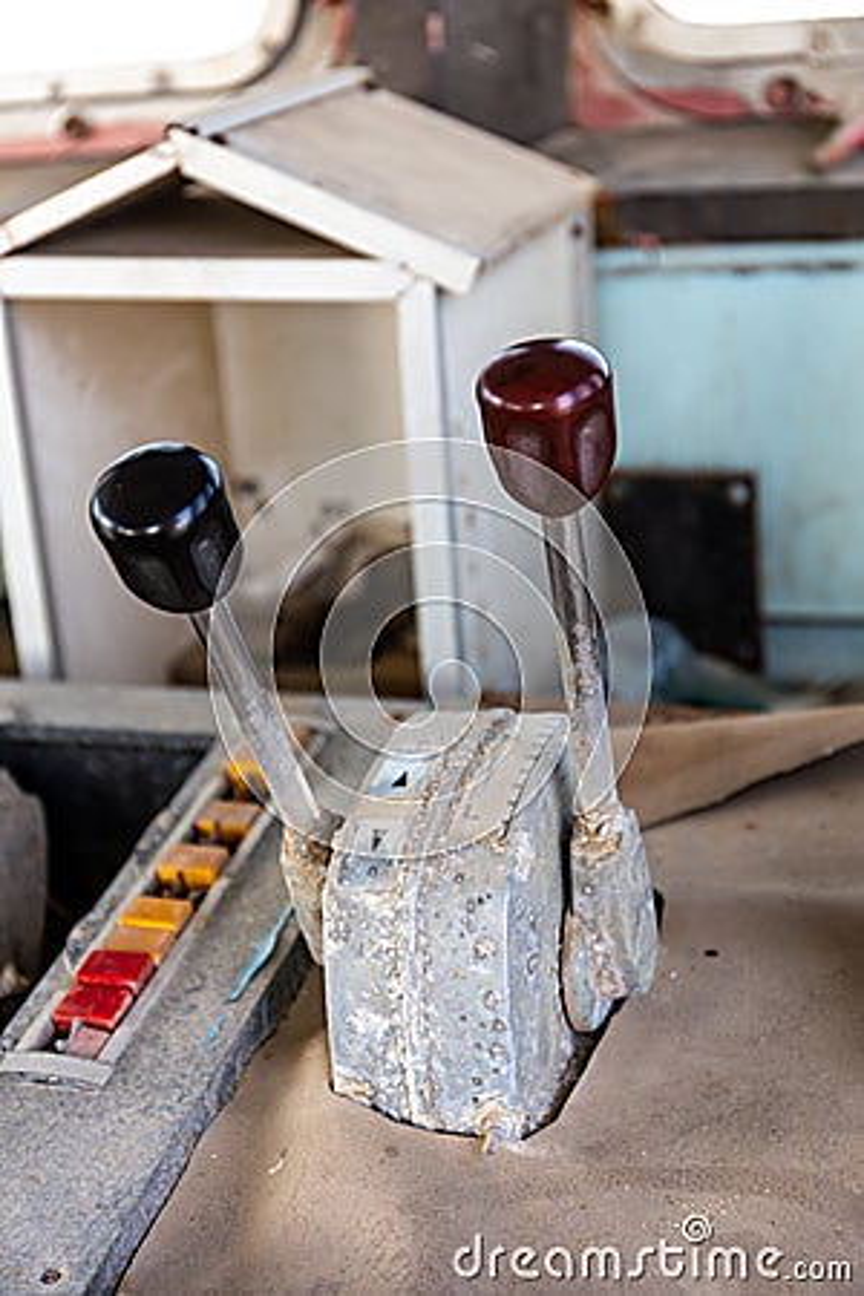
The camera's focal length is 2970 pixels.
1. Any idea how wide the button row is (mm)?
23mm
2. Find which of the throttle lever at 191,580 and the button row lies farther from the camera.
the button row
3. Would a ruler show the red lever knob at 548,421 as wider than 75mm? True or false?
false
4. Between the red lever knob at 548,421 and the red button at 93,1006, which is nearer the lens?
the red lever knob
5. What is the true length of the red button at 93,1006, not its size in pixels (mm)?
29mm
